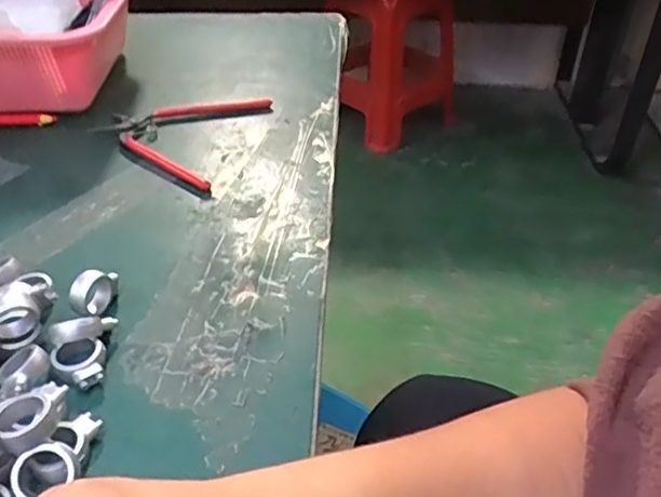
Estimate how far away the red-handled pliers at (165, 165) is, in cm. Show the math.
Edges: (91, 128), (271, 111)
Physical size across the view ≈ 15.0 cm
Size in the image = sqrt((271 - 91)^2 + (128 - 111)^2) = 181 px
Focal length ≈ 630 px
Distance = focal length * physical size / size in the image = 630 * 15.0 / 181 = 52.2 cm
